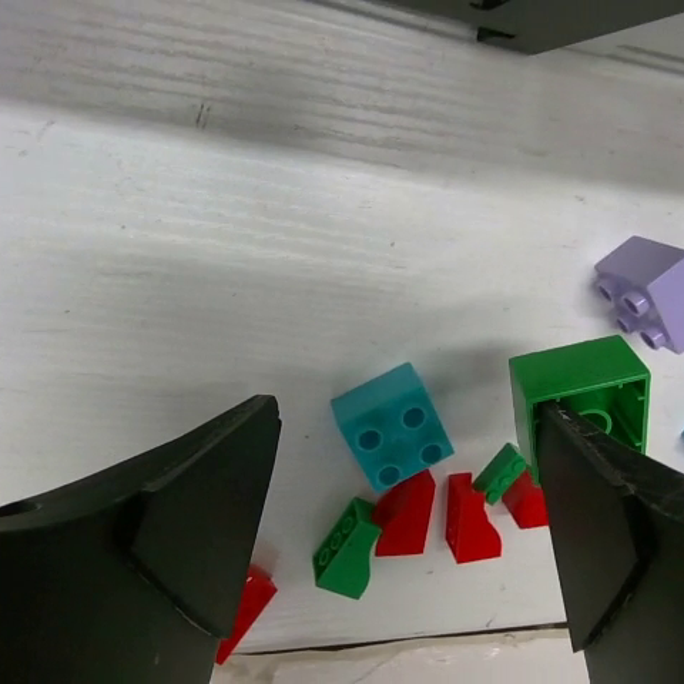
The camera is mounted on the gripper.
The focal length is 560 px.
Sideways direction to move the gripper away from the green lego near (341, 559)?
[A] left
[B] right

[B] right

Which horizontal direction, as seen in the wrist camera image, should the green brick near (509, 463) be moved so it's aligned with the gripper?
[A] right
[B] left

[B] left

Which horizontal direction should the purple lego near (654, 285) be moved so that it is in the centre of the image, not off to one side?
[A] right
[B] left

[B] left

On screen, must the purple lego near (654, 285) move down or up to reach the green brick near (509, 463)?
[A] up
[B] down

[B] down

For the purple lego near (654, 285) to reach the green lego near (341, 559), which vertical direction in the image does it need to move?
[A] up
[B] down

[B] down

